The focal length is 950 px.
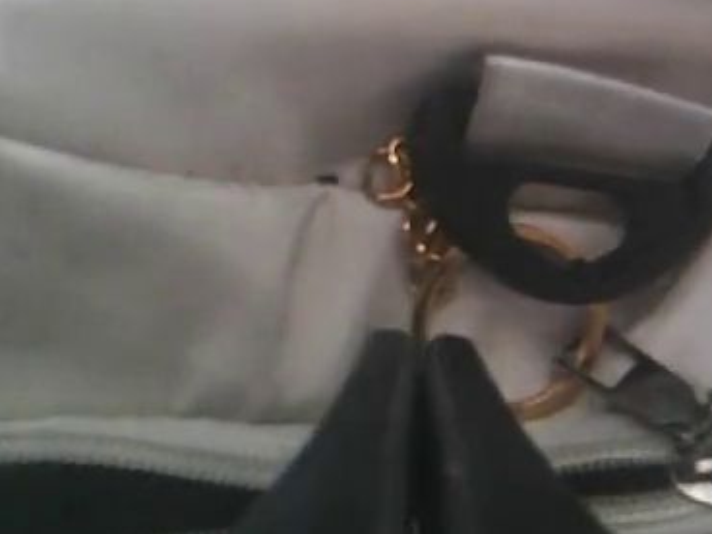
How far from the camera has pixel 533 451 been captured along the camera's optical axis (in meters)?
0.092

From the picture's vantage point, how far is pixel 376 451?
0.090 meters

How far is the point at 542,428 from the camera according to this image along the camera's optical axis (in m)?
0.153

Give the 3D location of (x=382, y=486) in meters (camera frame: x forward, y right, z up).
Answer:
(0.085, 0.002, -0.019)

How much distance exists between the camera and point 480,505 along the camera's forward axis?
0.269 ft

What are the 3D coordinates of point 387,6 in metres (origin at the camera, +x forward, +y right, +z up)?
(0.125, 0.004, 0.035)

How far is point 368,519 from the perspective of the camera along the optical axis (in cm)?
7.9

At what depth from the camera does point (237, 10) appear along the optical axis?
0.124 m

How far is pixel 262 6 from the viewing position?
123 millimetres

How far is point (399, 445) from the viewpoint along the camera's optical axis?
3.61 inches

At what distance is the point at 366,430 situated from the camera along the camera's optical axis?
3.67 inches

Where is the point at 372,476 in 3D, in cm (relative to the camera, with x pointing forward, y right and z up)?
(8.6, 0.2, -1.8)
